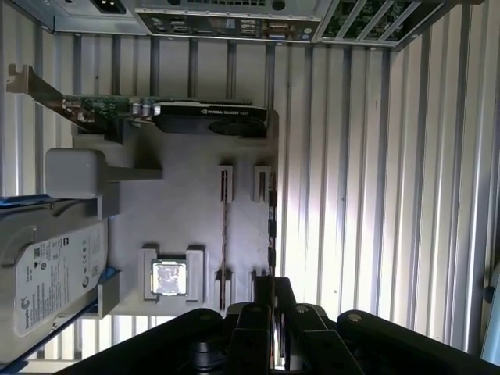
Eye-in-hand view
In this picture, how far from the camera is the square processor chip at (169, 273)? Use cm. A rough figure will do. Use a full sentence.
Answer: The camera is separated from the square processor chip at (169, 273) by 30 centimetres.
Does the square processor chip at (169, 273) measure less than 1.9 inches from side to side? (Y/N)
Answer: Y.
